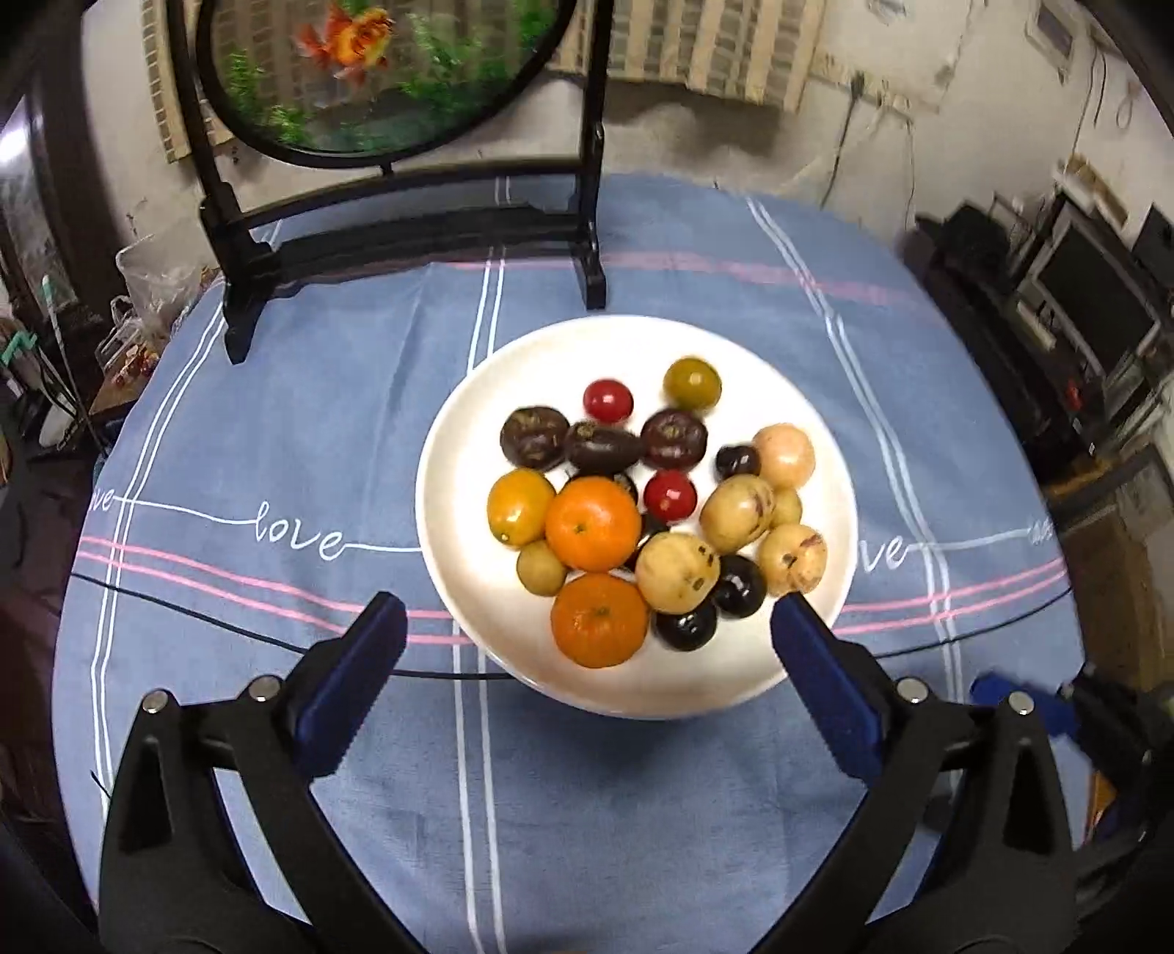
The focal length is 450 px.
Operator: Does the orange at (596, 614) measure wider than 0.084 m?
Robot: No
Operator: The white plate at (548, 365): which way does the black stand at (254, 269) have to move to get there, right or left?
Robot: right
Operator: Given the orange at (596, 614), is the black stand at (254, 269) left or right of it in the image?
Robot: left
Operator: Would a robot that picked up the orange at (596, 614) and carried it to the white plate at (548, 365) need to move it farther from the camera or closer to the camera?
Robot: farther
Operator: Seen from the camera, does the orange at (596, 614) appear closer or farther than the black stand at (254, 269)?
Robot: closer
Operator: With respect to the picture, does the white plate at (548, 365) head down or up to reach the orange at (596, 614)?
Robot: down
